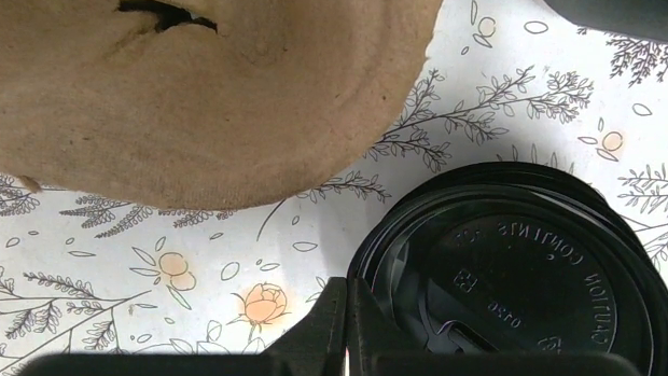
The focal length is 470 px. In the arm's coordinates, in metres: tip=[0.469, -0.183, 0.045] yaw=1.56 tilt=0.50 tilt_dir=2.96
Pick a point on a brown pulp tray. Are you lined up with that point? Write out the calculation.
Brown pulp tray: pixel (168, 67)
Where the gripper would land: (343, 242)
Error right in the image ≈ -0.038 m
Error up in the image ≈ 0.068 m
Image right, in the arm's axes = (cos(yaw), sin(yaw)) = (cos(1.56), sin(1.56)) = (0.011, 1.000)
Image up, in the arm's axes = (-sin(yaw), cos(yaw)) = (-1.000, 0.011)
Move = error right * image right + error up * image up = -0.038 * (0.011, 1.000) + 0.068 * (-1.000, 0.011) = (-0.068, -0.037) m
New position = tip + move = (0.469, -0.183) + (-0.068, -0.037) = (0.401, -0.220) m
Distance to move = sqrt((-0.068)^2 + (-0.037)^2) = 0.077 m
Lined up (within 0.02 m)? 0.077 >= 0.02, so no
